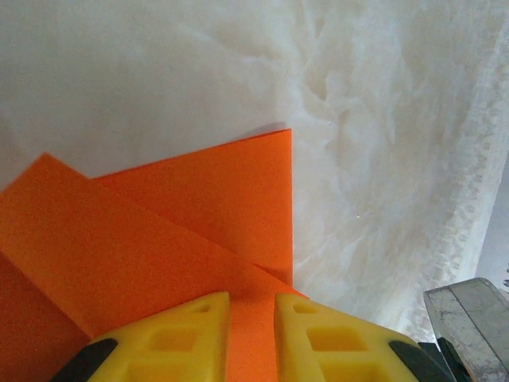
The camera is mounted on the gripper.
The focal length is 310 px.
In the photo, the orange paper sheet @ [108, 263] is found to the left of the gripper.
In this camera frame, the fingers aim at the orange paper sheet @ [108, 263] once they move up.
